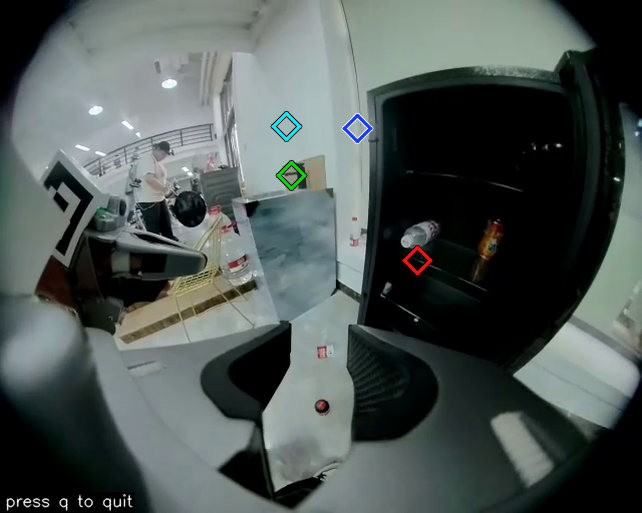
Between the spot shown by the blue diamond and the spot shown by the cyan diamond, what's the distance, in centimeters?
61.3 centimetres.

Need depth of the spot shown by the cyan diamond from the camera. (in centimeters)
103.5 centimetres.

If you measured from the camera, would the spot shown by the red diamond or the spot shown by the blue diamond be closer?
The spot shown by the red diamond.

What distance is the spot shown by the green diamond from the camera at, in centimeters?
95.1 centimetres.

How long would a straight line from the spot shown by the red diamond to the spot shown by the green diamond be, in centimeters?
90.7 centimetres.

